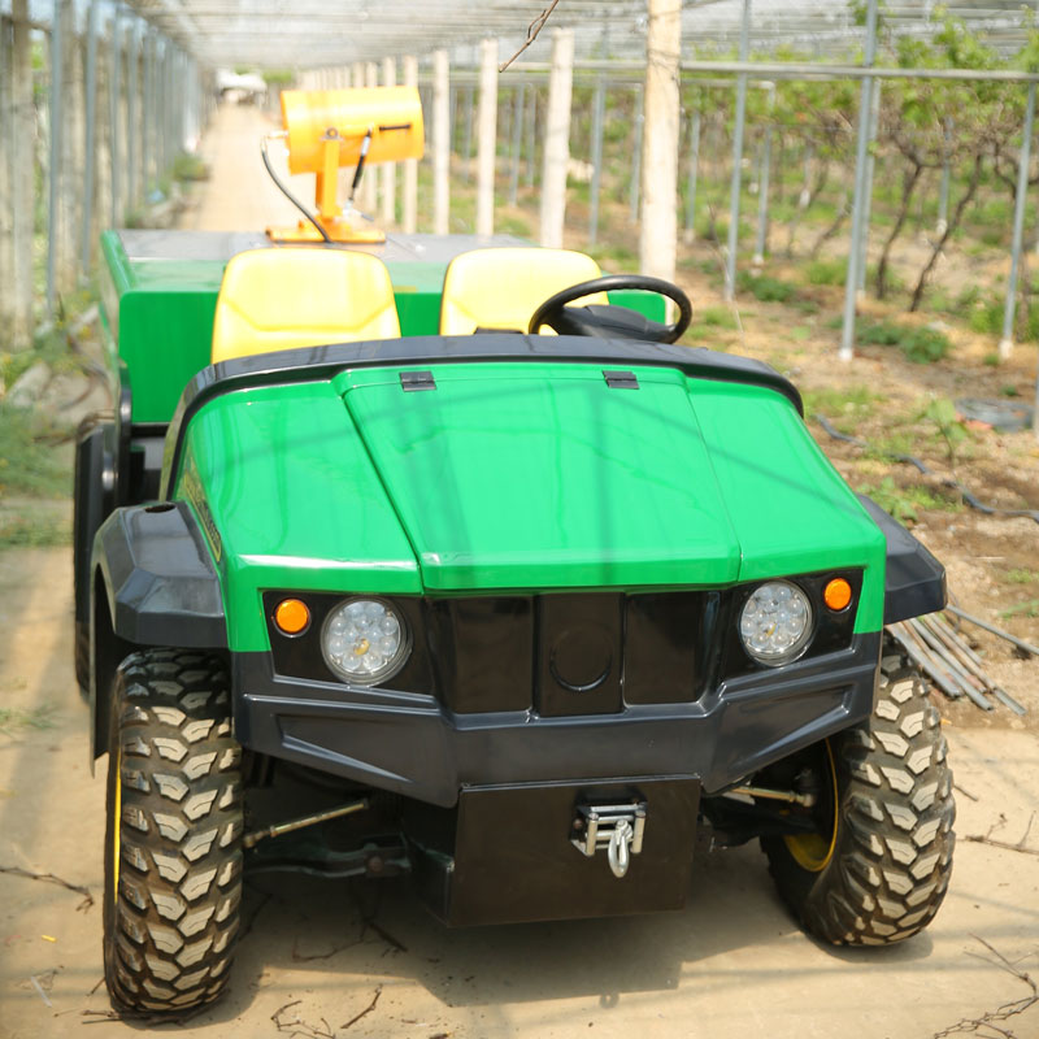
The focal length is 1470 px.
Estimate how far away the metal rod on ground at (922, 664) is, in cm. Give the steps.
Edge pixels: (897, 623), (954, 698)
True size: about 31.1 cm
Size in the image = sqrt((954 - 897)^2 + (698 - 623)^2) = 94 px
Distance from the camera = focal length * true size / size in the image = 1470 * 31.1 / 94 = 486.4 cm
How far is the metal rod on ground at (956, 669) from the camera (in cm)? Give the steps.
Edge pixels: (914, 618), (987, 710)
True size: about 38.6 cm
Size in the image = sqrt((987 - 914)^2 + (710 - 618)^2) = 117 px
Distance from the camera = focal length * true size / size in the image = 1470 * 38.6 / 117 = 485.0 cm
